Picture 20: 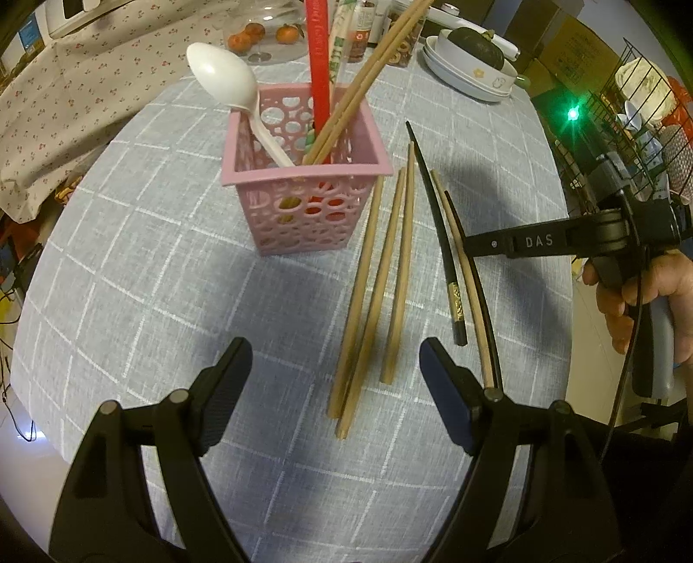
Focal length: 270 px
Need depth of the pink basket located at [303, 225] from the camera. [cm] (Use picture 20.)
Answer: 16.1 centimetres
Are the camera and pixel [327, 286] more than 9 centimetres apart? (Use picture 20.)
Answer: yes
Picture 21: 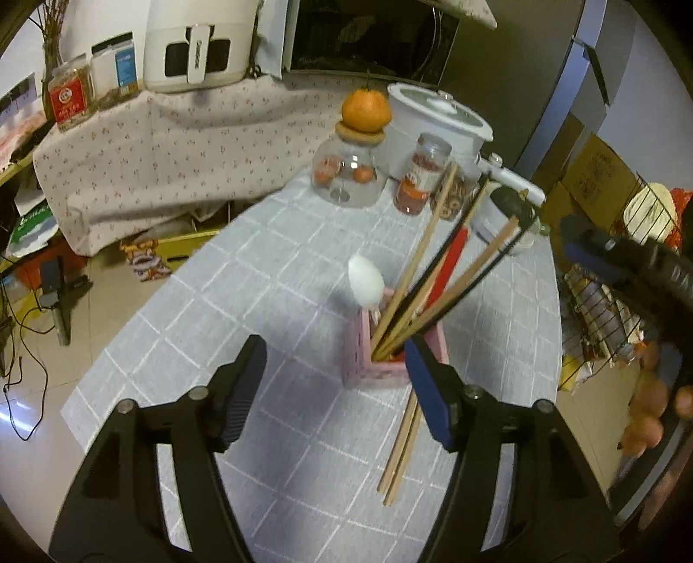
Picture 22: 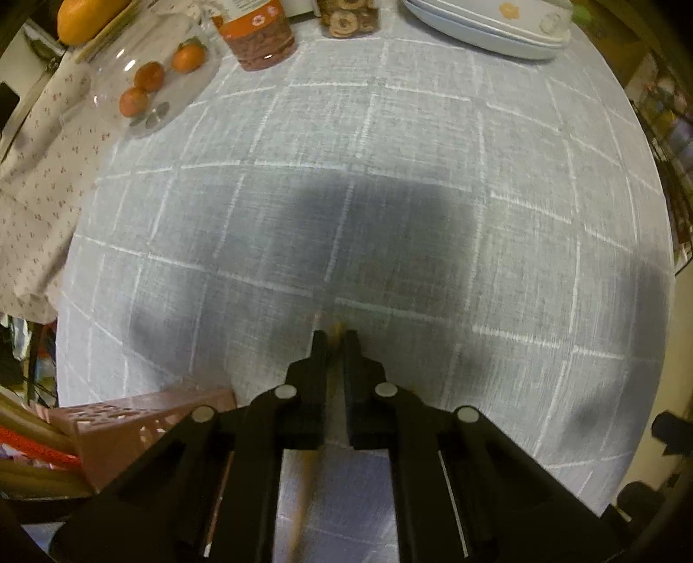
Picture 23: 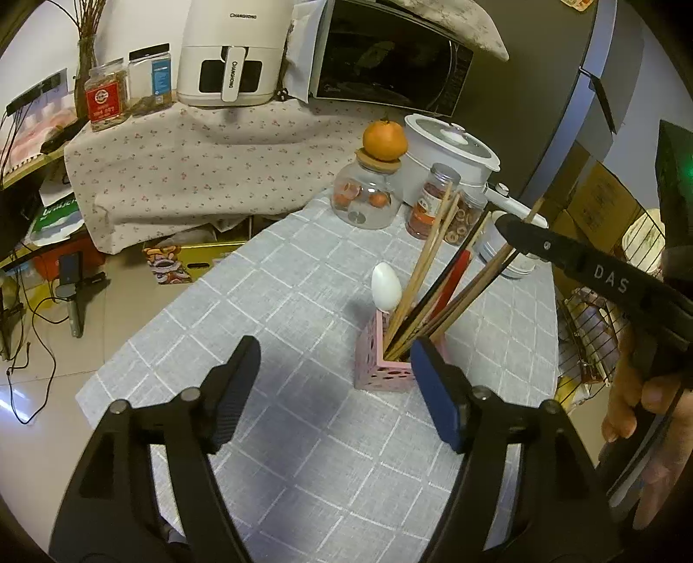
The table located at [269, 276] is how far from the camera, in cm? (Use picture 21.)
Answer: 33.9 centimetres
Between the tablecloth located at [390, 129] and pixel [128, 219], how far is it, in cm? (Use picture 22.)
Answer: 21.4 centimetres
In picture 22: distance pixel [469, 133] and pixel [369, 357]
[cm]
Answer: 13.8 centimetres
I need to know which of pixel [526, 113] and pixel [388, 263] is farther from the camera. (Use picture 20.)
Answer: pixel [526, 113]
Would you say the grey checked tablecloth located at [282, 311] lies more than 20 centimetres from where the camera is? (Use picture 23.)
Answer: yes
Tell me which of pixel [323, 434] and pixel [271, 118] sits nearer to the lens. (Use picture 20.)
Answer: pixel [323, 434]
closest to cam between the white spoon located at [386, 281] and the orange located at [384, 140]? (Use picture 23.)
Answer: the white spoon
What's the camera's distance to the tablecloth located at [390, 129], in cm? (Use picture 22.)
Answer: 13.8 centimetres
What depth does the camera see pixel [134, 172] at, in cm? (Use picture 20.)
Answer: 20.2 centimetres
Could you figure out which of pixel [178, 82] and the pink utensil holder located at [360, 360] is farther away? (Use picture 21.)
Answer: pixel [178, 82]
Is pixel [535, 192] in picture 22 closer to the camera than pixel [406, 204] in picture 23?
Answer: yes
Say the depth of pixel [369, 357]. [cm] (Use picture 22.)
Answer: 12.1 centimetres
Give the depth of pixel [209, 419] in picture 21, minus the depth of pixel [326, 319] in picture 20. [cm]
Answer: -12.3 centimetres
